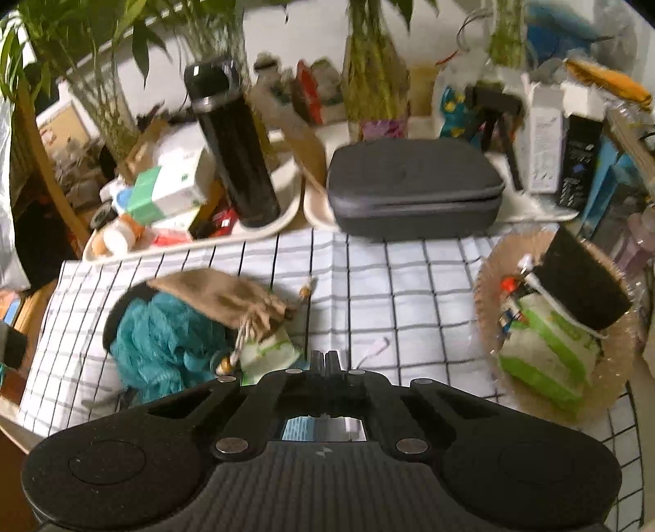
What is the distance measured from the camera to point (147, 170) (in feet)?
1.51

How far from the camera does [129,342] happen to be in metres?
0.24

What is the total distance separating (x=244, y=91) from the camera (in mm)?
277

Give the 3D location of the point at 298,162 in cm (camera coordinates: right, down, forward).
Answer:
(-3.2, -15.3, 36.2)

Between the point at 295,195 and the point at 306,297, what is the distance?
0.17 m

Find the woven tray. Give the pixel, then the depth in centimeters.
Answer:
(487, 278), 29.4 centimeters

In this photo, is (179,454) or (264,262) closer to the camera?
(179,454)

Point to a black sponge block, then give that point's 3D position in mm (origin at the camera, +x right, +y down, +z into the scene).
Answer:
[586, 282], at (275, -3, 235)

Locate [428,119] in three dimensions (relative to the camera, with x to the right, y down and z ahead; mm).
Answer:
(215, -339, 538)

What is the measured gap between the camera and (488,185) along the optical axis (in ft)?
0.92

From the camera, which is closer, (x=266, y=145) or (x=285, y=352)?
(x=285, y=352)

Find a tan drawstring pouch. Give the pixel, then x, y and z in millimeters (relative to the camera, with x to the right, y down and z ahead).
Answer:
(229,296), at (-87, 11, 273)

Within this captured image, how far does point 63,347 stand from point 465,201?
0.60m

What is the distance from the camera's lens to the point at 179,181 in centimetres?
37.5

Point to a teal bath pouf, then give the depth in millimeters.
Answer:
(164, 348), 231 millimeters

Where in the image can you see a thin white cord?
(375, 348)

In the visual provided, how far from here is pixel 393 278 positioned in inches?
13.23

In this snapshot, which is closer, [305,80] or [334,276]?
[334,276]

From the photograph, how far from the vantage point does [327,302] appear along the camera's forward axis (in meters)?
0.33

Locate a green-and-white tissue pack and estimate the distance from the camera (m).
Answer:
(270, 352), 0.277 m

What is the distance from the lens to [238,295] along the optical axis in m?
0.28

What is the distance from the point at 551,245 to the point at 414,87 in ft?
1.47

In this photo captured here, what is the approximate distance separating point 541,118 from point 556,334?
275 millimetres
